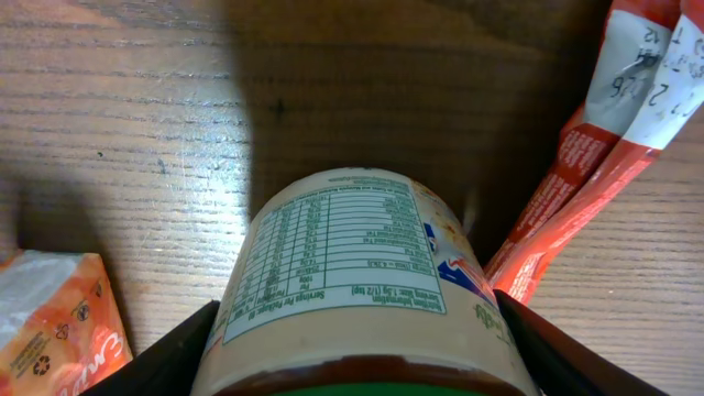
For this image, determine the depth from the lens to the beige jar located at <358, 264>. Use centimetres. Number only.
6.8
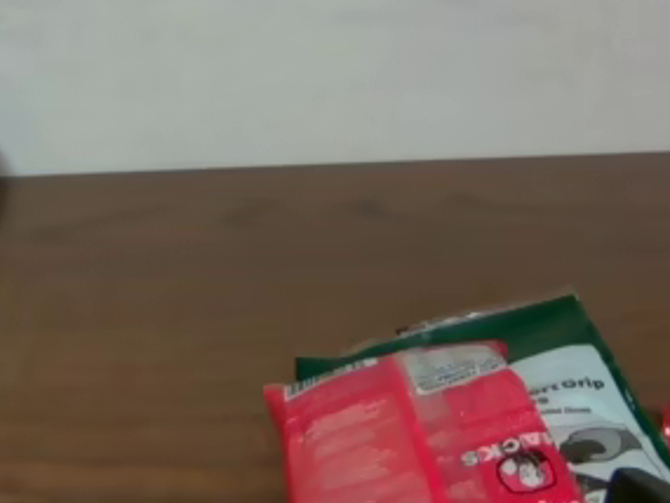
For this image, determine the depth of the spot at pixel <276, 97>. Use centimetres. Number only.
58.7
